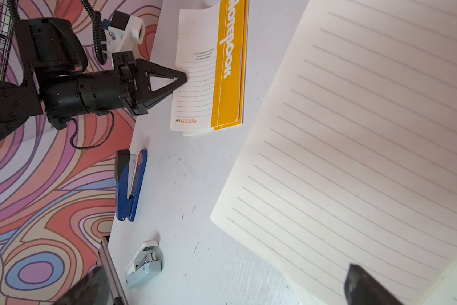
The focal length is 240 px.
- end effector tip to the notebook located at (427, 96) distance (metres): 0.133
